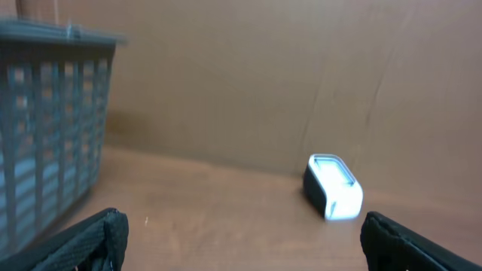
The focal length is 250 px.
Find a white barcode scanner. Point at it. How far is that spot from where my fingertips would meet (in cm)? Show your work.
Where the fingertips would meet: at (239, 222), depth ≈ 9.5 cm
White barcode scanner: at (332, 187), depth ≈ 48.7 cm
Ahead = object depth - fingertip depth = 48.7 - 9.5 = 39.2 cm
Right of the fingertips ≈ 18.2 cm
Down from the fingertips ≈ 6.9 cm
Straight-line distance = √(ahead² + right² + down²) = √(39.2² + 18.2² + 6.9²) = 43.8 cm
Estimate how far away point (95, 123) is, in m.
0.367
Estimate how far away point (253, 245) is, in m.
0.389
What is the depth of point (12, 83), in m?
0.201
